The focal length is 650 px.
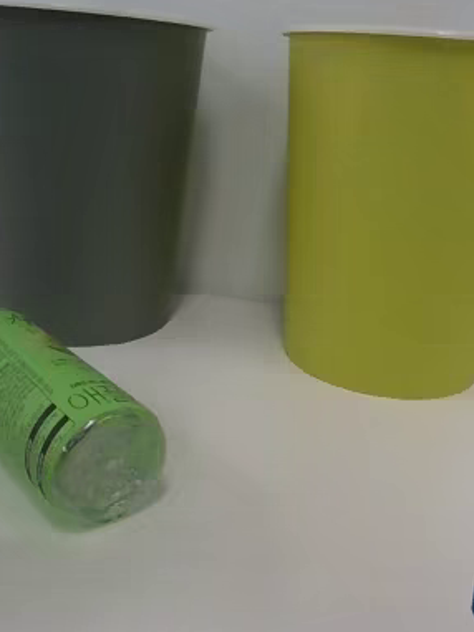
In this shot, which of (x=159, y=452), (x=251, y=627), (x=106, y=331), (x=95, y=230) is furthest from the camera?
(x=106, y=331)

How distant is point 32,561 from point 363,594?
150mm

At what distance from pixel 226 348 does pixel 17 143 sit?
0.213 m

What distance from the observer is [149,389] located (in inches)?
17.76

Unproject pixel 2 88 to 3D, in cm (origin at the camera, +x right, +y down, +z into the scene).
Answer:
(-14.9, -14.4, 43.3)

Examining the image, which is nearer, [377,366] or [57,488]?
[57,488]

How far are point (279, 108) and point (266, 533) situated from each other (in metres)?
0.396

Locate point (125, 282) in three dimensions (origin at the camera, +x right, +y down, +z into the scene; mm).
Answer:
(-86, -25, 506)

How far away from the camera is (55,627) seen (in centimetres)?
24.6

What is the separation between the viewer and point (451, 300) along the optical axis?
0.438m

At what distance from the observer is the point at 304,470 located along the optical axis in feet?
1.213

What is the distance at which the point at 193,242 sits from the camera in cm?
64.5

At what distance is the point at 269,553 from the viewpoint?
298 millimetres

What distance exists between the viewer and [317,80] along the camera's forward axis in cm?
41.6

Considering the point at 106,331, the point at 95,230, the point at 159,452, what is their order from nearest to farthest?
the point at 159,452 < the point at 95,230 < the point at 106,331

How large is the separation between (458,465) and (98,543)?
0.726 ft

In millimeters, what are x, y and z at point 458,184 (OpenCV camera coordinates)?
(133, -78, 403)

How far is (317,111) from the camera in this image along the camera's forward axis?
16.67 inches

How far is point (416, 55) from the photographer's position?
1.234 ft

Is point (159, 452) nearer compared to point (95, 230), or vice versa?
point (159, 452)

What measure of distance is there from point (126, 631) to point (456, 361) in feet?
1.028

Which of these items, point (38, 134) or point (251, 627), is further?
point (38, 134)

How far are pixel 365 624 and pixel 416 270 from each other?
24.0 cm
